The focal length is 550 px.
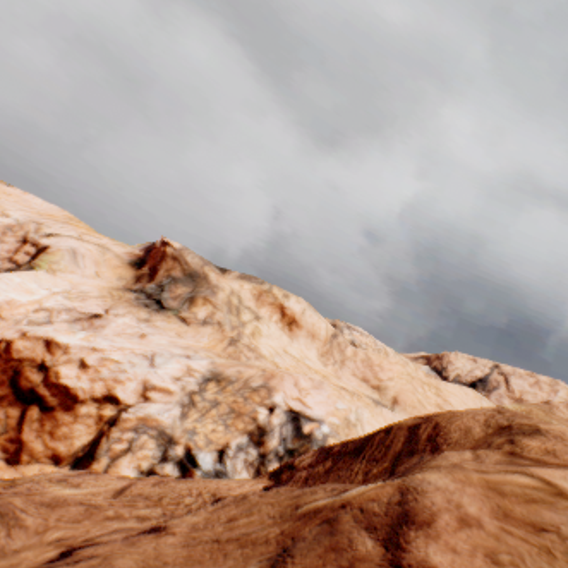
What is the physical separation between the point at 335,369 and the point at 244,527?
35046mm

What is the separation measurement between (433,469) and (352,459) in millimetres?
4533

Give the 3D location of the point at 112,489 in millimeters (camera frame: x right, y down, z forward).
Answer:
(-3415, 4245, 12424)

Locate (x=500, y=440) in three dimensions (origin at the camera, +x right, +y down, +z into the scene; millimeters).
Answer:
(4204, 3009, 10266)

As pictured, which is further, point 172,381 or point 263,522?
point 172,381

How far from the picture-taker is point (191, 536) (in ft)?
25.0

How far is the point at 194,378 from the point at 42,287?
12.6 m

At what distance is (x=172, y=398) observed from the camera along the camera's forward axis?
26251 millimetres

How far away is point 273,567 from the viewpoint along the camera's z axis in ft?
20.9

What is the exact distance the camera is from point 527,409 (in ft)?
51.1

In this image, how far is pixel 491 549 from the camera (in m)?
5.67

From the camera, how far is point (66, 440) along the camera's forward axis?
24.9 metres

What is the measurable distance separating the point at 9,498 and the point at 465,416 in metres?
8.57

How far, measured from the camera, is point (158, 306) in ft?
122

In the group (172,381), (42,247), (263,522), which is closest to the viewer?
(263,522)

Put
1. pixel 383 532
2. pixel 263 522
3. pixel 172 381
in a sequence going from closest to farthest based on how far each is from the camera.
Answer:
pixel 383 532
pixel 263 522
pixel 172 381

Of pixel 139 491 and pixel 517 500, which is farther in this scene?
pixel 139 491

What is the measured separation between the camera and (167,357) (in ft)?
91.2

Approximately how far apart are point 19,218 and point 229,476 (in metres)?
25.0

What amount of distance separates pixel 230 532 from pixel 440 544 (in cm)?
295

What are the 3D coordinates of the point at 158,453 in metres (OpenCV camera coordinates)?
(-4.91, 6.98, 24.35)

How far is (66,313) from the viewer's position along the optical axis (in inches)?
1305

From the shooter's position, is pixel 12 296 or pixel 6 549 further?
pixel 12 296
